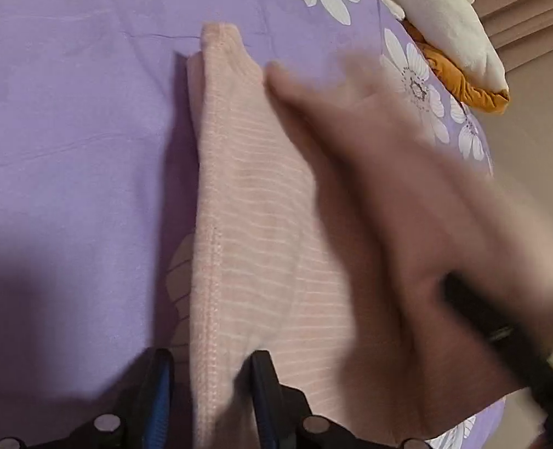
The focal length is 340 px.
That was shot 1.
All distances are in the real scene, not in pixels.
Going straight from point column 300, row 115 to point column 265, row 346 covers 13.9 centimeters.
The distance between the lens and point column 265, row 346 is 12.5 centimeters.
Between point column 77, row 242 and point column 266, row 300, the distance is 7.5 centimeters.
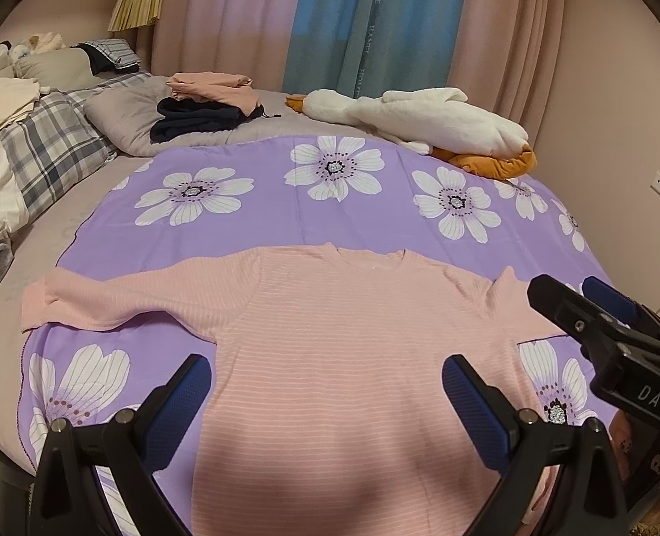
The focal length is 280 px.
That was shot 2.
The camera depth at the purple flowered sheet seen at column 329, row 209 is 51.1 centimeters.
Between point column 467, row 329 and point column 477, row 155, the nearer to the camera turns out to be point column 467, row 329.
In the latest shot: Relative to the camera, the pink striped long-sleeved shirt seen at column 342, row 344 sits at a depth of 28.6 centimeters.
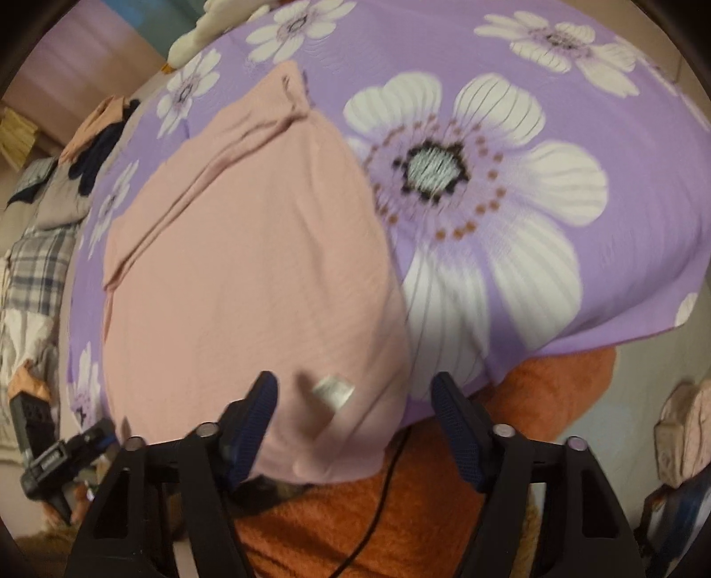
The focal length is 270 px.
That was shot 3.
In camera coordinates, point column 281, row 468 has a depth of 13.8 centimeters.
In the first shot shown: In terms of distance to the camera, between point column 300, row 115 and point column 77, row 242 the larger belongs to point column 300, row 115.
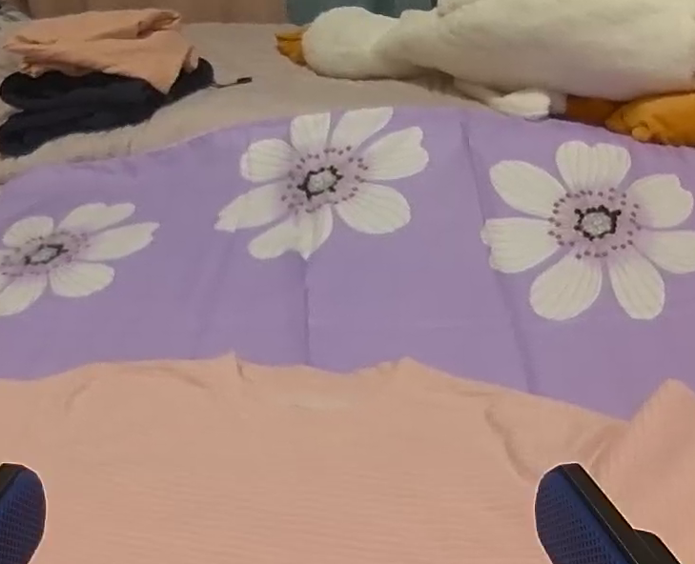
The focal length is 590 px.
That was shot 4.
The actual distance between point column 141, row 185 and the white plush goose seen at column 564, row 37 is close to 55.1 centimeters.
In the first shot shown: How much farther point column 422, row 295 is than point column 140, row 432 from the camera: 10.0 centimeters.
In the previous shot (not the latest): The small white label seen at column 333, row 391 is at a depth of 13.3 centimeters.
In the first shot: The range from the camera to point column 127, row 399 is 7.7 centimeters.
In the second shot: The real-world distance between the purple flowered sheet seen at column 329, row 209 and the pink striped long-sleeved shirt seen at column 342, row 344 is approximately 29.5 centimeters.
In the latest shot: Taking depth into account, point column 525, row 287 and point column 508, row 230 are 7.8 centimeters apart.
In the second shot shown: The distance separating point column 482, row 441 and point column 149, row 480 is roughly 9.7 centimeters.
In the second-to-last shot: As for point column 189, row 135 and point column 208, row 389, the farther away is point column 189, row 135.
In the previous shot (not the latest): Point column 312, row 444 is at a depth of 13.2 centimeters.
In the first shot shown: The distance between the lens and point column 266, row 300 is 13.0 centimeters.
